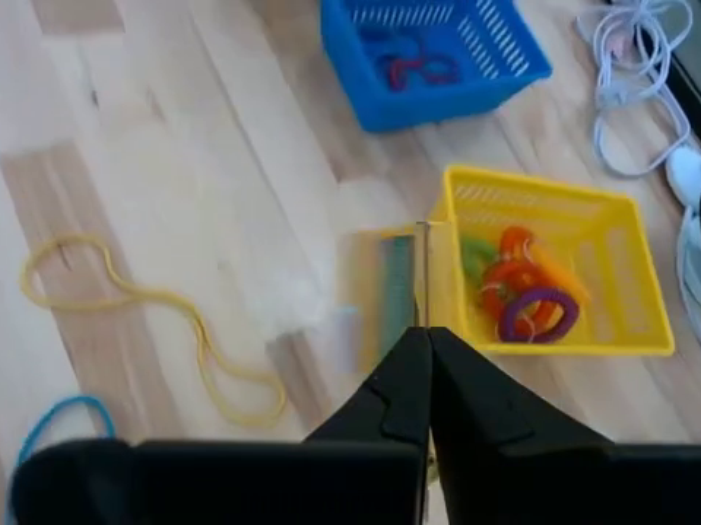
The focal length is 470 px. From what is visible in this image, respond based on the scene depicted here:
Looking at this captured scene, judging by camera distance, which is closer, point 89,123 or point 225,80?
point 89,123

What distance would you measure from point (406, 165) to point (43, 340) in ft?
0.798

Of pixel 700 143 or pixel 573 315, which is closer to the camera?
pixel 573 315

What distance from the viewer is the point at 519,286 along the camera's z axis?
30.2 centimetres

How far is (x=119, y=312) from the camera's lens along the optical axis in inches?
10.03

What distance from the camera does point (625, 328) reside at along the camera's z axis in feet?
1.009

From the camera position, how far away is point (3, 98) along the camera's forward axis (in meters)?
0.278

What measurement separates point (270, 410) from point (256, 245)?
9.6 centimetres

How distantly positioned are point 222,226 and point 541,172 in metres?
0.257

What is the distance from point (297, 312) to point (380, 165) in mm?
125

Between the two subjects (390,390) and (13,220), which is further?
(13,220)

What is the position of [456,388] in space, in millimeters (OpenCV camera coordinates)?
(17, 20, 74)

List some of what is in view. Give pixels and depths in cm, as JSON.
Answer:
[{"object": "yellow card packet", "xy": [393, 285], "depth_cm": 30.6}]

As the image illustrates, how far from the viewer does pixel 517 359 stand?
31.4cm

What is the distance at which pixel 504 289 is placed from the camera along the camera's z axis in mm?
305

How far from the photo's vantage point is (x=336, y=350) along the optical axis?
11.03 inches

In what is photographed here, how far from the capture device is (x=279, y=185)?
0.308 meters

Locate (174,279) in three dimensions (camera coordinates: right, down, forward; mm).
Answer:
(-97, 9, 269)
